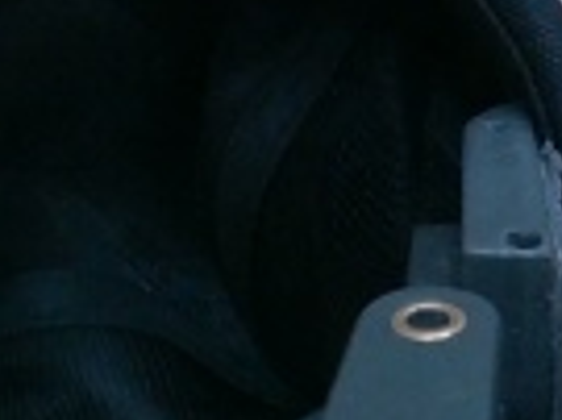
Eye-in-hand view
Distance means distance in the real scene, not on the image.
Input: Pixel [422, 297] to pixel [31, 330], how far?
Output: 6.0 inches
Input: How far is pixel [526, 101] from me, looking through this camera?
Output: 4.1 inches
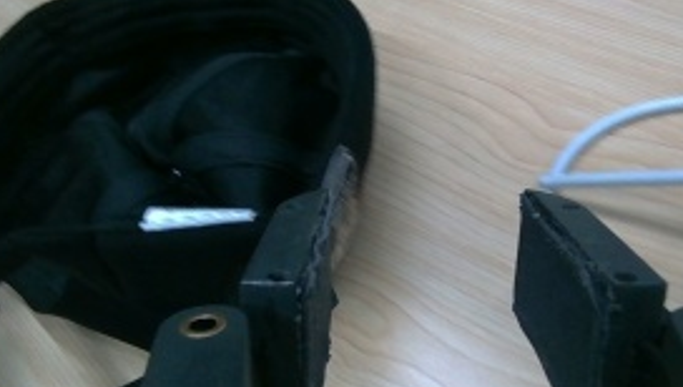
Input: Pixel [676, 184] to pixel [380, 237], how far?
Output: 4.5 inches
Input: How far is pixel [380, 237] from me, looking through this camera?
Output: 8.5 inches
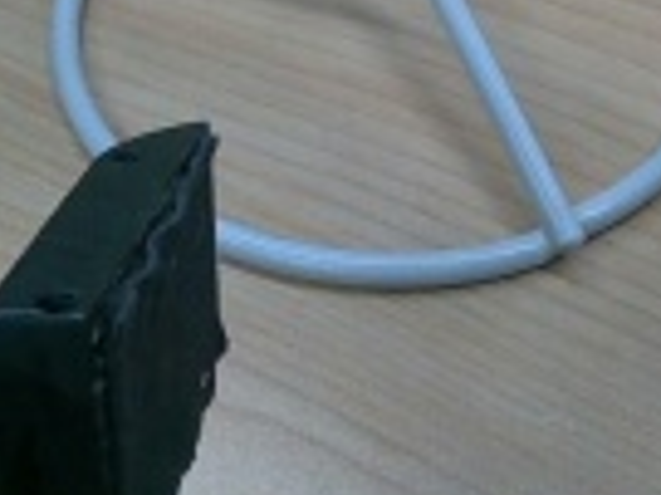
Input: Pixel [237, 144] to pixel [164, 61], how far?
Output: 1.0 inches
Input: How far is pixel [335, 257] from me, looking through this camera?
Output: 6.9 inches
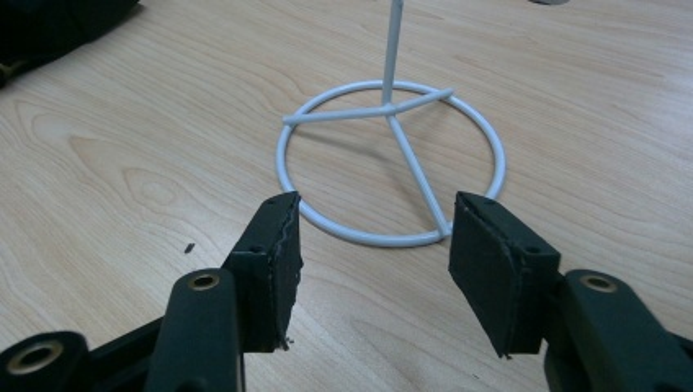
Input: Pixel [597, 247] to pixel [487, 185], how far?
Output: 2.4 inches
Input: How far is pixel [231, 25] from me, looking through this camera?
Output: 12.7 inches
